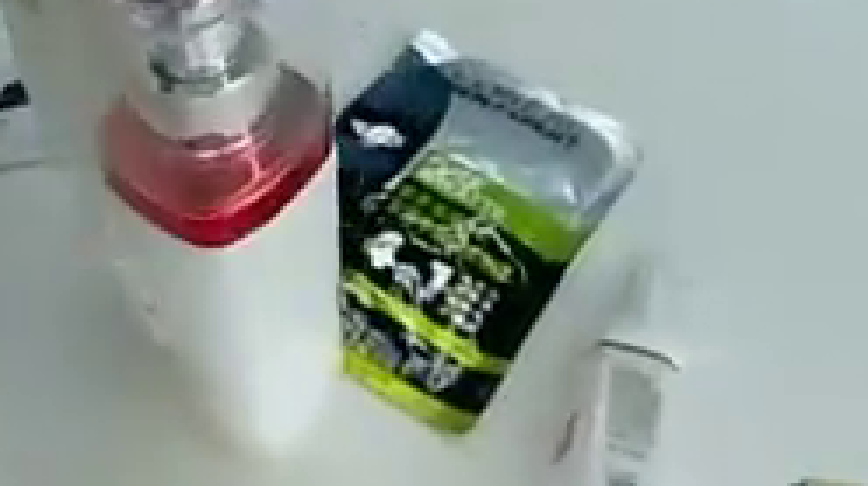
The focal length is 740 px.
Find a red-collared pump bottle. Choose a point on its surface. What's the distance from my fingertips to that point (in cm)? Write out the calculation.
Where the fingertips would meet: pixel (442, 475), depth ≈ 12.8 cm
Red-collared pump bottle: pixel (218, 127), depth ≈ 12.3 cm
Ahead = object depth − fingertip depth = 12.3 − 12.8 = -0.5 cm
Right of the fingertips ≈ -3.9 cm
Down from the fingertips ≈ -6.3 cm
Straight-line distance = √(ahead² + right² + down²) = √((-0.5)² + (-3.9)² + (-6.3)²) = 7.4 cm
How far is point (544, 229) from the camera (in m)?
0.275
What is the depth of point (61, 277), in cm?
25.8
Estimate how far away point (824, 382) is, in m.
0.234
